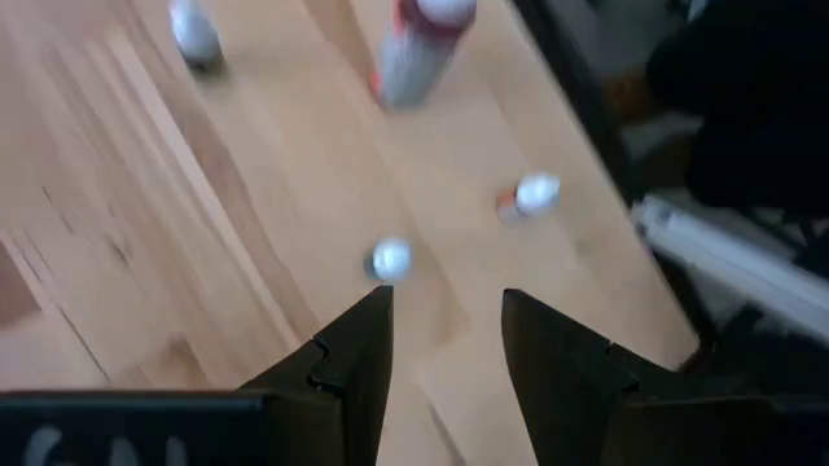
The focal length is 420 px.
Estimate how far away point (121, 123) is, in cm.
21.2
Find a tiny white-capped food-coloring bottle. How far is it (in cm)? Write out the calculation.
Pixel: (525, 201)
Endpoints: (525, 176), (531, 214)
Span in pixels = √((531 − 525)² + (214 − 176)²) = 38 px
Actual span ≈ 2.2 cm
Distance from the camera = focal length × actual span ÷ span in pixels = 420 × 2.2 ÷ 38 = 24.3 cm
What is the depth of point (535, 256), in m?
0.27
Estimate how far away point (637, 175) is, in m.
0.29
